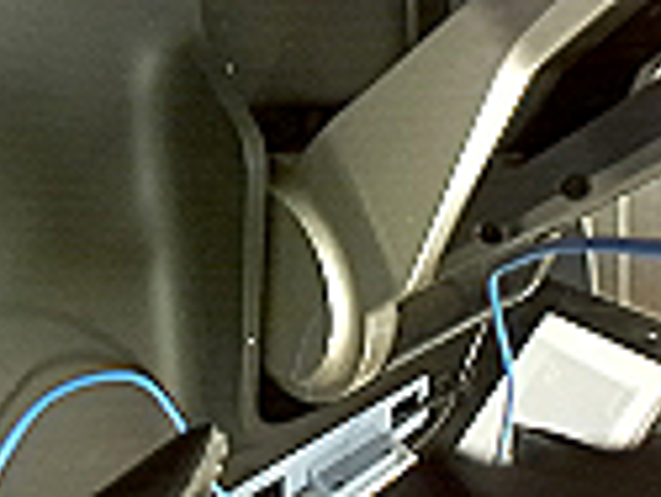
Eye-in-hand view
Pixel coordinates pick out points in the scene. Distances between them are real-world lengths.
line length pixel (2,399) to pixel (605,378)	95 cm
estimated depth of pixel (462,97)	18 cm
dist pixel (81,462) to pixel (362,256)	17 cm
line length pixel (39,229) to pixel (462,97)	17 cm
lens-to-pixel (362,256) distance	20 cm
